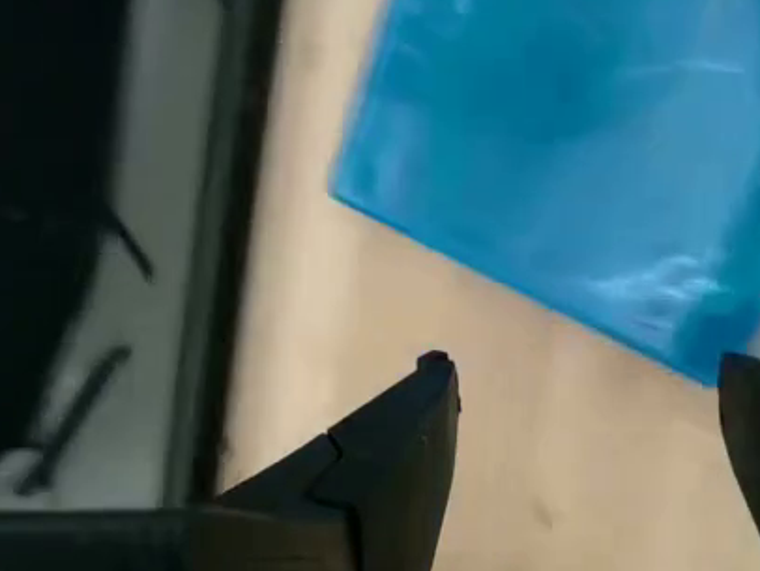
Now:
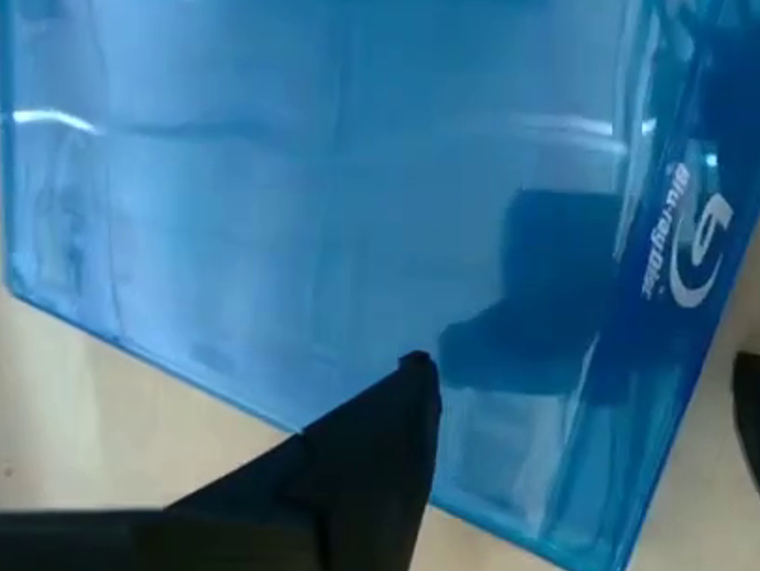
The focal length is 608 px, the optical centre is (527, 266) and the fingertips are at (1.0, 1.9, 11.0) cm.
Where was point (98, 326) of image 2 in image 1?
[393, 219]
